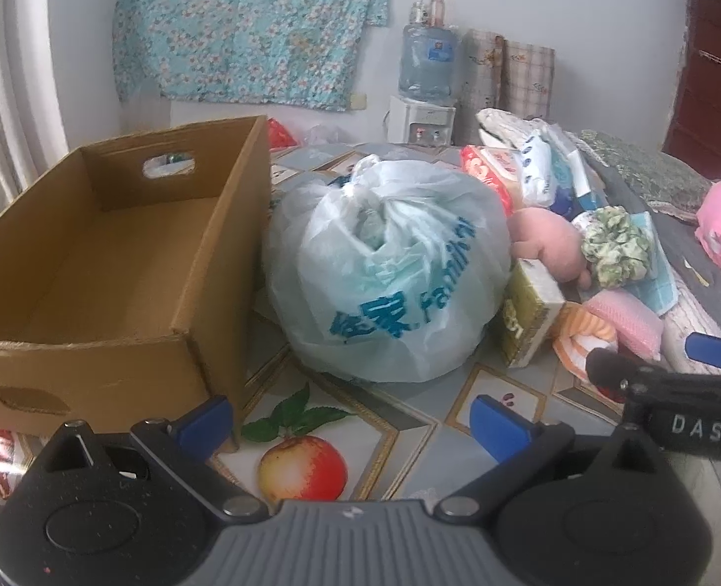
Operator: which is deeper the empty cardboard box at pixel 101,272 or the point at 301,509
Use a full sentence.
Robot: Of the empty cardboard box at pixel 101,272 and the point at 301,509, the more distant from the viewpoint is the empty cardboard box at pixel 101,272.
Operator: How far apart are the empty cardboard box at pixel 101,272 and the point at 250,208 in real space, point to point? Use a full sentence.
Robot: The estimated distance from the point at 250,208 to the empty cardboard box at pixel 101,272 is 21.8 cm.
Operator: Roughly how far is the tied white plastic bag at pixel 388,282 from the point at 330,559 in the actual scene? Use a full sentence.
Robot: Going straight from the tied white plastic bag at pixel 388,282 to the point at 330,559 covers 19.7 cm.
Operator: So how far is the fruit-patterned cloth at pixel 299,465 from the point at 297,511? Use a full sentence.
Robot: The distance from the fruit-patterned cloth at pixel 299,465 to the point at 297,511 is 18.4 cm.
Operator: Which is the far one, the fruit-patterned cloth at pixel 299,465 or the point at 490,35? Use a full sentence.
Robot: Comparing the fruit-patterned cloth at pixel 299,465 with the point at 490,35, the object at greater depth is the point at 490,35.
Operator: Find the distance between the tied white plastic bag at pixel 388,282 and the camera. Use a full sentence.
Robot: In camera coordinates, the tied white plastic bag at pixel 388,282 has a depth of 23.7 cm.
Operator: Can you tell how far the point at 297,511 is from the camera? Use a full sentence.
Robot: The scene depth at the point at 297,511 is 5.8 cm.
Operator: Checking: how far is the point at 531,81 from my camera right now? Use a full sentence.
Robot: The depth of the point at 531,81 is 154.4 cm.
